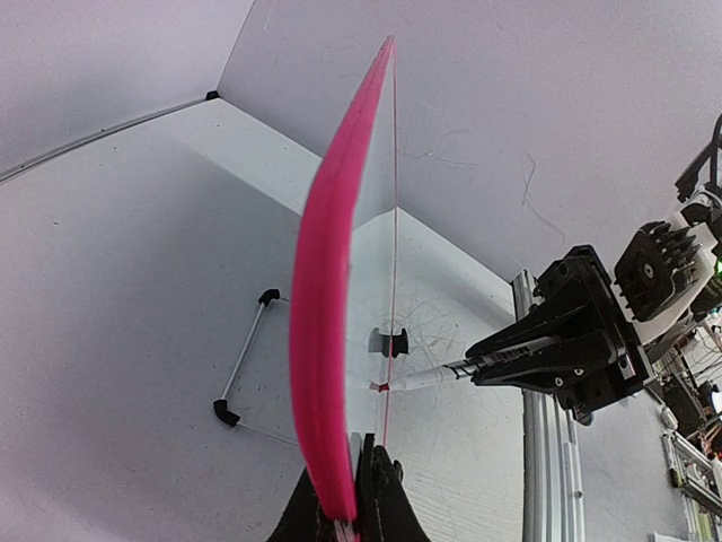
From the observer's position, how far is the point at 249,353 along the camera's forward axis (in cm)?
34.7

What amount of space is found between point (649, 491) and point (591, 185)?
1.951 ft

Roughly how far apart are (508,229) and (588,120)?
0.888 feet

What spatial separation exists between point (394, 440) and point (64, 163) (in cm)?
50.5

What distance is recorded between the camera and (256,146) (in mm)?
629

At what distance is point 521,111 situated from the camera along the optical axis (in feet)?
2.00

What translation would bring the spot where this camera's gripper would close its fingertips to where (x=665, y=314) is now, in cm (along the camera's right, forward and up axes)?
(17.0, 6.6, 2.5)

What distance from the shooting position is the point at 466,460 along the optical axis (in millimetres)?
374

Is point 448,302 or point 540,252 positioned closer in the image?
point 448,302

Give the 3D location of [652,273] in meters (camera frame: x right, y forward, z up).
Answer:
(0.143, 0.144, -0.005)

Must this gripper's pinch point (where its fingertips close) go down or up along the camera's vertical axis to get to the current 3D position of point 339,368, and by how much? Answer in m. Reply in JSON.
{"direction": "up", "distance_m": 0.038}

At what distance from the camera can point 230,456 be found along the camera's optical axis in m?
0.27

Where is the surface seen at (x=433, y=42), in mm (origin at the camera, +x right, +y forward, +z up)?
(145, 591, 390)

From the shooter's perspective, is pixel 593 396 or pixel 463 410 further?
pixel 463 410

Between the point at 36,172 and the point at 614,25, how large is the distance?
2.971 feet

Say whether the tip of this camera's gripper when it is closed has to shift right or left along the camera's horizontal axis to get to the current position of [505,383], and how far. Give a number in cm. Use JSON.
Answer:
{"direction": "right", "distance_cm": 9.1}

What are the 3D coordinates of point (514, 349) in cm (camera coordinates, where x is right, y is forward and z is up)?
(9.1, 19.8, -4.8)

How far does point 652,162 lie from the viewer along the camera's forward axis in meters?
0.57

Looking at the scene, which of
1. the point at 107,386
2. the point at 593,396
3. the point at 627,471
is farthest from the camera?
the point at 627,471

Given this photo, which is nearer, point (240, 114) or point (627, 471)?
point (627, 471)

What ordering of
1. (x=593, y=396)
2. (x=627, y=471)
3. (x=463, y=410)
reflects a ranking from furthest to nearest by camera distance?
1. (x=627, y=471)
2. (x=463, y=410)
3. (x=593, y=396)

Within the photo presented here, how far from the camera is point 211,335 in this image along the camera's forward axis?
339 mm

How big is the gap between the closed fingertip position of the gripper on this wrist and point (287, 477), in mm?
227

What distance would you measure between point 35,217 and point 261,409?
1.019 feet

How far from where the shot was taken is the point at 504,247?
74.5 cm

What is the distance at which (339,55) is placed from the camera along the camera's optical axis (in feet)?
2.11

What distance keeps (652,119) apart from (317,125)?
65.9 cm
